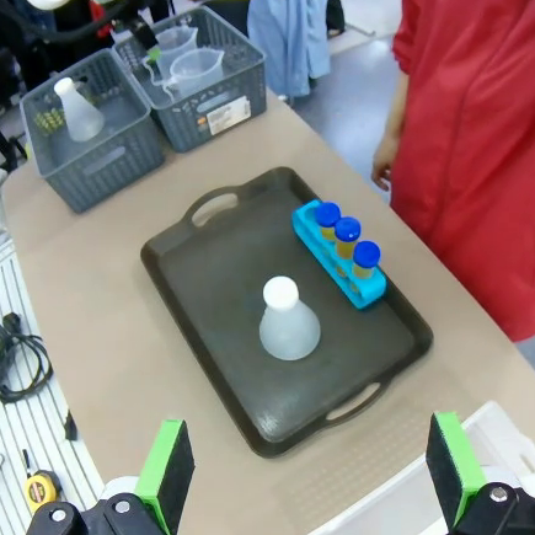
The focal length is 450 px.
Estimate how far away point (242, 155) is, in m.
0.78
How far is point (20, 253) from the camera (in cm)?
72.7
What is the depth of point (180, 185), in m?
0.76
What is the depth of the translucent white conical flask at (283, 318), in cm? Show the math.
Real size ≈ 7.1 cm
Edge pixels: (262, 318), (317, 318)
Size in the image = 317 − 262 = 55 px
Depth = focal length × real size ÷ size in the image = 450 × 7.1 ÷ 55 = 58.1 cm
